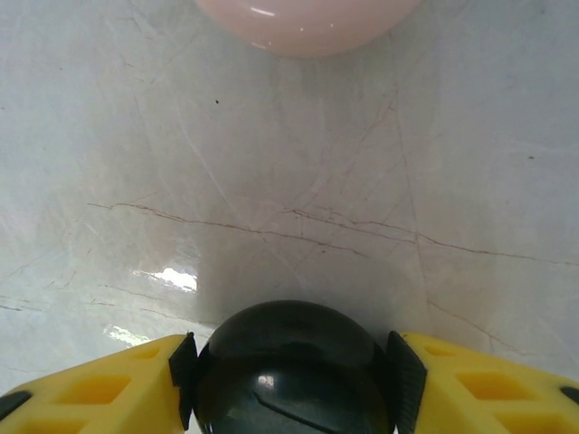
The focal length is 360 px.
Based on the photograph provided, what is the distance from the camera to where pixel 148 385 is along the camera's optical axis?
6.5 centimetres

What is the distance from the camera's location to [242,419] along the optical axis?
7.9 cm

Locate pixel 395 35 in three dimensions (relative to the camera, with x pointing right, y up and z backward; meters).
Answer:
(0.021, 0.035, -0.068)

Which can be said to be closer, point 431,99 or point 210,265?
point 431,99

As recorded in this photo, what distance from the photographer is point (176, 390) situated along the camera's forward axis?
79 mm

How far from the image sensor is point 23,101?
0.09 meters

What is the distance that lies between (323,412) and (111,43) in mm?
94

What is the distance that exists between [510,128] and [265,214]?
0.06m

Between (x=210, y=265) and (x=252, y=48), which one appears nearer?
(x=252, y=48)

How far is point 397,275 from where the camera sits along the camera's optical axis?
8.5 cm

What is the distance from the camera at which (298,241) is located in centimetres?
8.7

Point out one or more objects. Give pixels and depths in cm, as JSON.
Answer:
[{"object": "black rounded case", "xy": [289, 348], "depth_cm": 7.8}]

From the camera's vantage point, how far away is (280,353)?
7.8 cm

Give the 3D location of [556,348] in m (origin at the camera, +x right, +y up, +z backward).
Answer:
(0.065, -0.031, -0.084)

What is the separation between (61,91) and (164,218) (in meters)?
0.04

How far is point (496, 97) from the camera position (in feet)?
0.22

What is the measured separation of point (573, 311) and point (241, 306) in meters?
0.08
